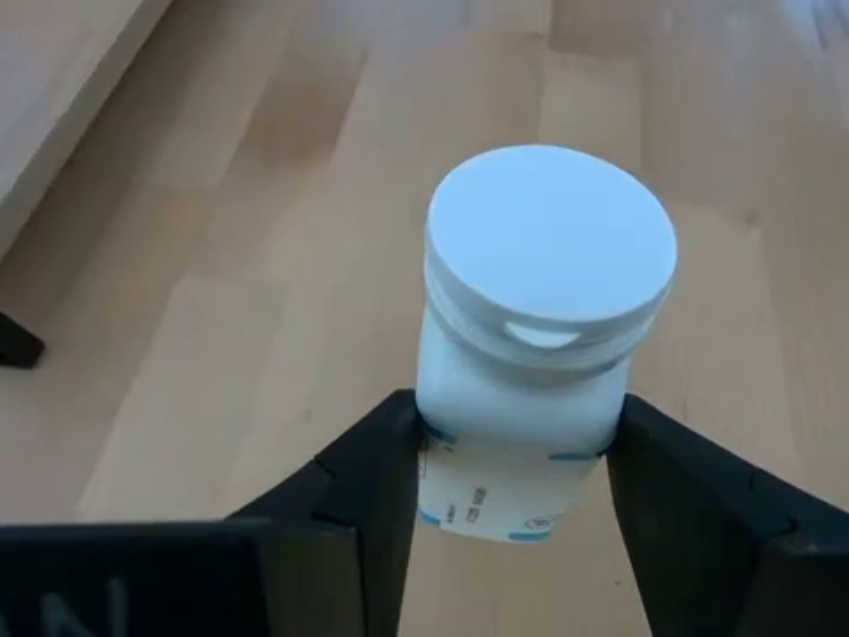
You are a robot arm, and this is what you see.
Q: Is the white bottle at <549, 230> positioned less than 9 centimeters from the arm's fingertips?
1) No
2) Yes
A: 2)
